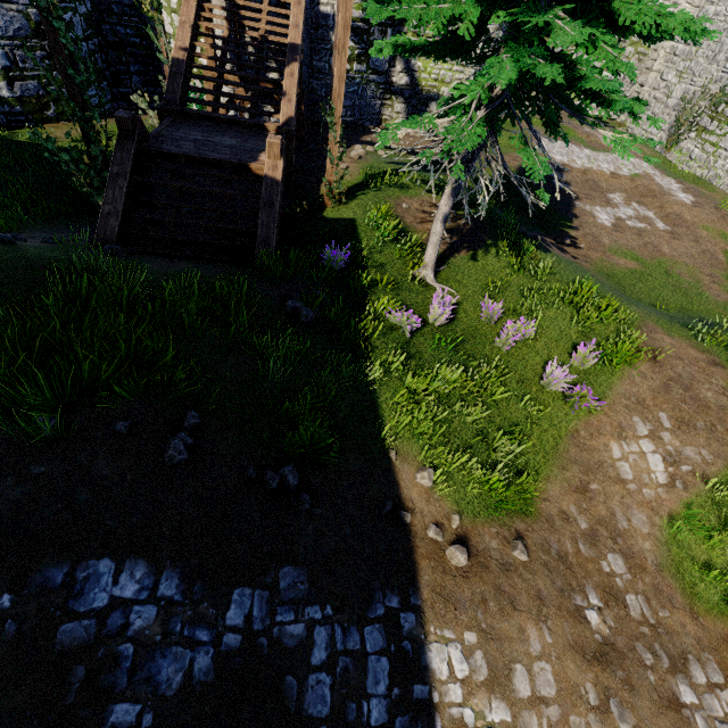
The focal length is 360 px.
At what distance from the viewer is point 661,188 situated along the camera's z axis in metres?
18.5

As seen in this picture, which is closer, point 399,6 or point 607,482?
point 399,6

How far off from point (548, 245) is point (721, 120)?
19237mm

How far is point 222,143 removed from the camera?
888 cm

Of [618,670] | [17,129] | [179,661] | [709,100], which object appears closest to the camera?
[179,661]

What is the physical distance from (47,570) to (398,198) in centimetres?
1158

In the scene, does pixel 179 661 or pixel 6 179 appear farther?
pixel 6 179

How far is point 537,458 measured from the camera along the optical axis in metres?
6.76

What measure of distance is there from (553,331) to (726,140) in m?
23.3

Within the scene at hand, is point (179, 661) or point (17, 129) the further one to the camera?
point (17, 129)

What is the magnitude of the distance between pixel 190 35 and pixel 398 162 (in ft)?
24.3

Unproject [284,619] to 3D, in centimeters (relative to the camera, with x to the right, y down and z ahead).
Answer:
(-84, 273, 388)

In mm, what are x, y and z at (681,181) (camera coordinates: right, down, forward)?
(16991, -9757, 19453)

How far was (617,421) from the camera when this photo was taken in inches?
285

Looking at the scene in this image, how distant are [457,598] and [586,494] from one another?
323 cm

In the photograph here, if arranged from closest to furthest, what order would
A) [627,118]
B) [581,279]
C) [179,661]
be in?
[179,661], [581,279], [627,118]

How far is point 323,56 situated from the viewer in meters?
15.3

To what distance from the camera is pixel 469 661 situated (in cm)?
436

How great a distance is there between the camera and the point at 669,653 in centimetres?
505

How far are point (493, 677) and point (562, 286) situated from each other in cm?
876

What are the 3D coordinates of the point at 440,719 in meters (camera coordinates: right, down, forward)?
(0.83, 3.86, 3.95)

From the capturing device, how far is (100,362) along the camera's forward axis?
13.4ft

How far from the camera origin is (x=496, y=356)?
26.3 ft
